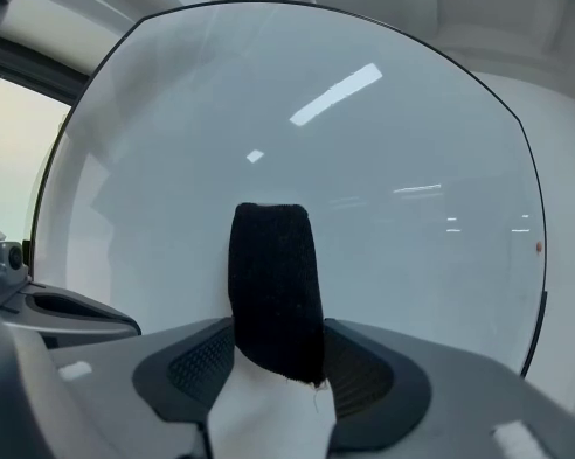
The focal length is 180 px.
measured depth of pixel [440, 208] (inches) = 7.3
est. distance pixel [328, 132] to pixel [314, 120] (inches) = 0.8
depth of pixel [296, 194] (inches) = 6.4
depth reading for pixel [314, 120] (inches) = 7.0
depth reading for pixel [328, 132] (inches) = 7.0
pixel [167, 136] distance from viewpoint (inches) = 6.3
